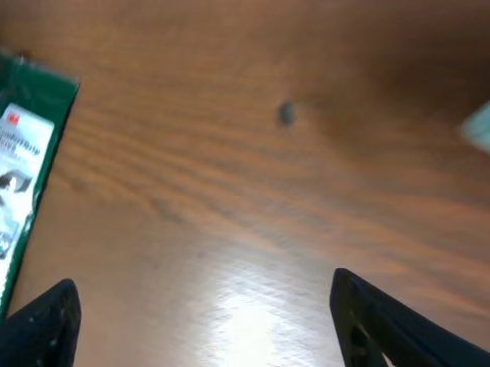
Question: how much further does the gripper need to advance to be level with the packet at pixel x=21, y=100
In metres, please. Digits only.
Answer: 0.222

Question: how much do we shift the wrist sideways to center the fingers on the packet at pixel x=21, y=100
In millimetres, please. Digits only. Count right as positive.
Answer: -157

